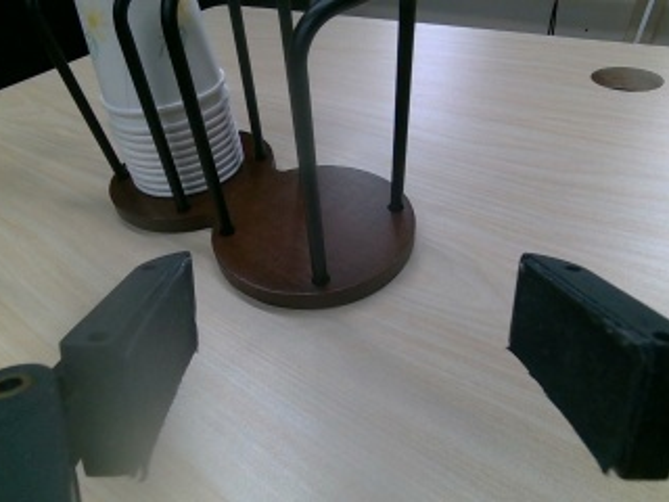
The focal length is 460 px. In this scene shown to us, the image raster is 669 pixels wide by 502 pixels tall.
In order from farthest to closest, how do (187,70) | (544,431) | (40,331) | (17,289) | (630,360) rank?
(17,289) > (40,331) > (187,70) > (544,431) > (630,360)

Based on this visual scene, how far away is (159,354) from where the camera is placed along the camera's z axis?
0.257ft

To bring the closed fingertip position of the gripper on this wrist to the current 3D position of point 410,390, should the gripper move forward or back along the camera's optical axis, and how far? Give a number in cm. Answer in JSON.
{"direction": "forward", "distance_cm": 6.3}

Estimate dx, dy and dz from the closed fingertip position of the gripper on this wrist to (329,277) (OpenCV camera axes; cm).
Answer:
(-0.6, 0.6, 9.4)

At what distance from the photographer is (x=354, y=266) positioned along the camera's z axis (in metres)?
0.21

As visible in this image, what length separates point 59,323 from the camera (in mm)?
213

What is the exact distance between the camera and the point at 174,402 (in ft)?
0.58

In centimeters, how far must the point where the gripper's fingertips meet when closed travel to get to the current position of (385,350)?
8.7

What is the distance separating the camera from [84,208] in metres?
0.29

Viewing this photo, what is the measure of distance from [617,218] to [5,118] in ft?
1.64

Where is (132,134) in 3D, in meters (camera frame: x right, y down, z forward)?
(-0.109, -0.063, 0.240)

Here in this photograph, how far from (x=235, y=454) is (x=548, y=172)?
9.26 inches

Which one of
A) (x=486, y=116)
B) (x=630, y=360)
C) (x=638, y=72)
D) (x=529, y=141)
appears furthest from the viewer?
(x=638, y=72)

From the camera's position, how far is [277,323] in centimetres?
20.5

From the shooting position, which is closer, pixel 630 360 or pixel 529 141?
pixel 630 360

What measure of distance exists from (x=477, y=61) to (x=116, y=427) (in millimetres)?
434

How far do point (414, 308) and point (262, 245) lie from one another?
81 mm

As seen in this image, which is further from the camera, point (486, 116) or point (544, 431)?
point (486, 116)

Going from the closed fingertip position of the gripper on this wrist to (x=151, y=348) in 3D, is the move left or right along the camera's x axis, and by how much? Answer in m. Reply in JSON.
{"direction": "left", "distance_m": 0.034}

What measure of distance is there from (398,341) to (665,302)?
116 millimetres

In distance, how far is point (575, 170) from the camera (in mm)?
278

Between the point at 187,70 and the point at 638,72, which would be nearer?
the point at 187,70

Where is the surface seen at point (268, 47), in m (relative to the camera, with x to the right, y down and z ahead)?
(-0.073, -0.225, 0.497)

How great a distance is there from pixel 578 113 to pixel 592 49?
13.5 cm

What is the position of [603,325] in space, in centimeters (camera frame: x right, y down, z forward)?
(4.2, 1.2, 7.3)

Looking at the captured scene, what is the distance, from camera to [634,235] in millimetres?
232

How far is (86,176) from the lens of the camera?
31.6 cm
